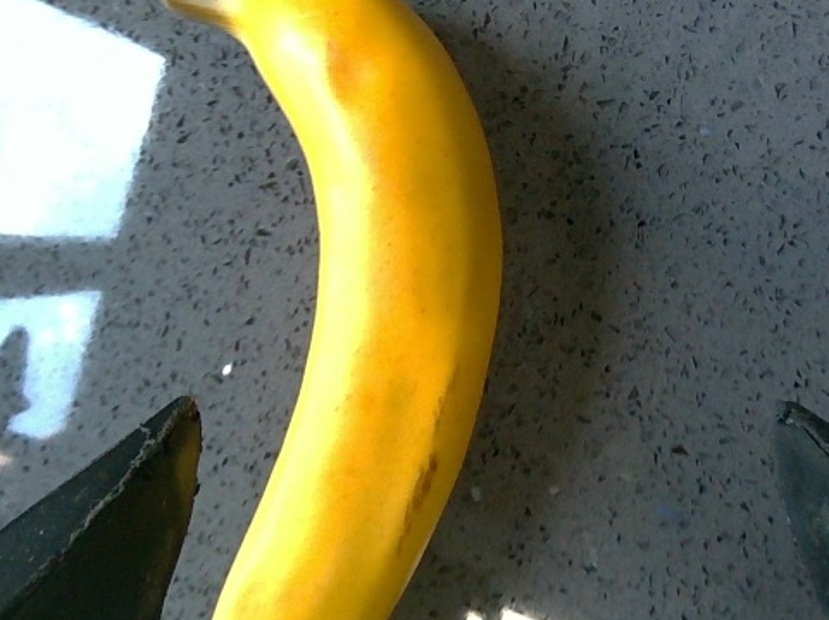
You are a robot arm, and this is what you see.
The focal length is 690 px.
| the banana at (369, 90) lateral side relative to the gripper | Left. |
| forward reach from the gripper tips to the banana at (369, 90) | 5 centimetres. |
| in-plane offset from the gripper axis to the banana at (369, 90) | 2 centimetres left and 3 centimetres up. |
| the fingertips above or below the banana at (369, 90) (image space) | Below. |
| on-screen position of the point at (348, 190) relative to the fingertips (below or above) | Above. |
